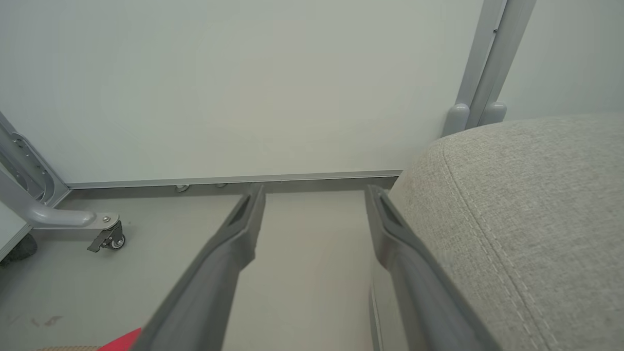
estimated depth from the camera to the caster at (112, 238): 0.53 metres
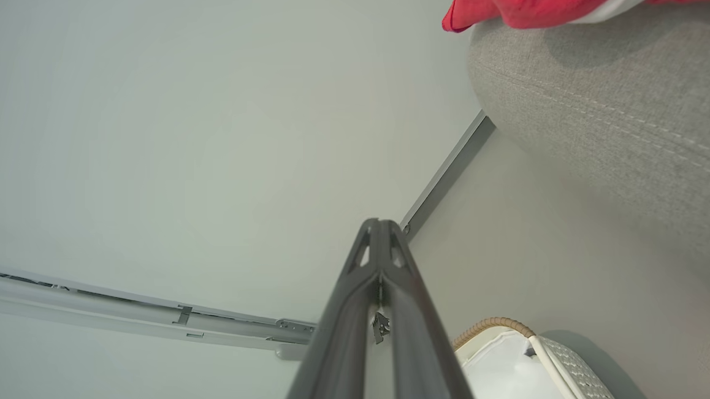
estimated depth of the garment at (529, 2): 0.15 metres
